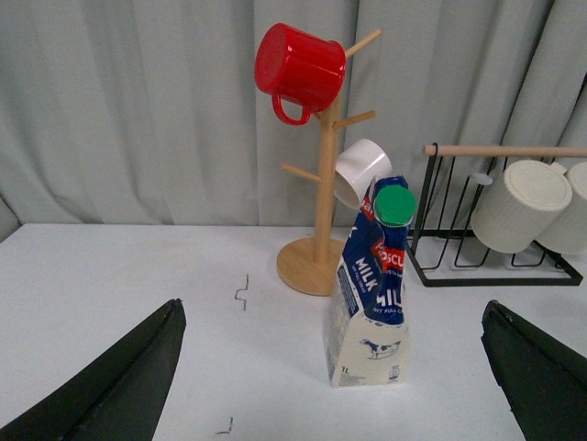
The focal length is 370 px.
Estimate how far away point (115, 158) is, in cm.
53.4
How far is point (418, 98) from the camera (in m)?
0.489
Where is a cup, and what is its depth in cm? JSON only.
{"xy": [300, 68], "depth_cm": 35.0}
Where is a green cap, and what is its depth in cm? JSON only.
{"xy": [394, 201], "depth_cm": 28.0}
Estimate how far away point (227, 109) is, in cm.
50.1
